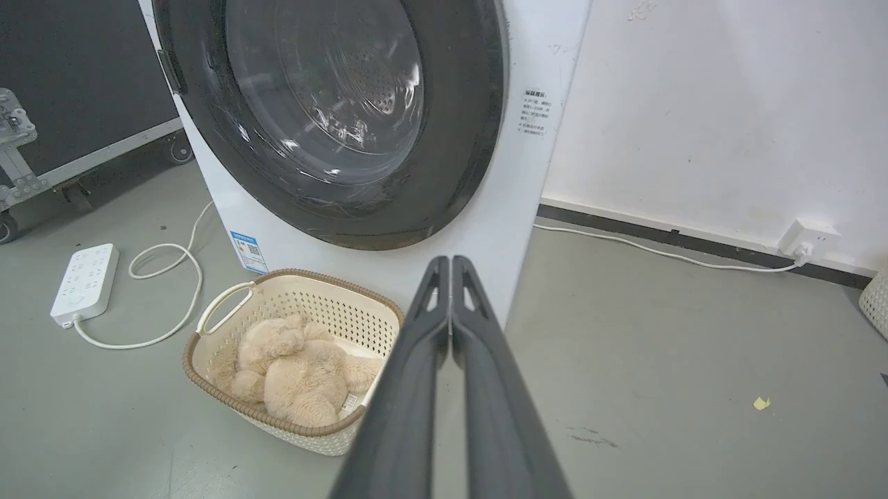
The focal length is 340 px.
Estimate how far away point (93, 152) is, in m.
0.95
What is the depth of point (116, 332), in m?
0.68
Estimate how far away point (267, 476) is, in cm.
49.8
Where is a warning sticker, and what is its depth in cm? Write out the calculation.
Pixel: (535, 102)
Endpoints: (532, 134), (539, 91)
Size in the image = sqrt((539 - 532)**2 + (134 - 91)**2) = 44 px
Real size ~ 4.6 cm
Distance from the camera = focal length * real size / size in the image = 340 * 4.6 / 44 = 35.5 cm
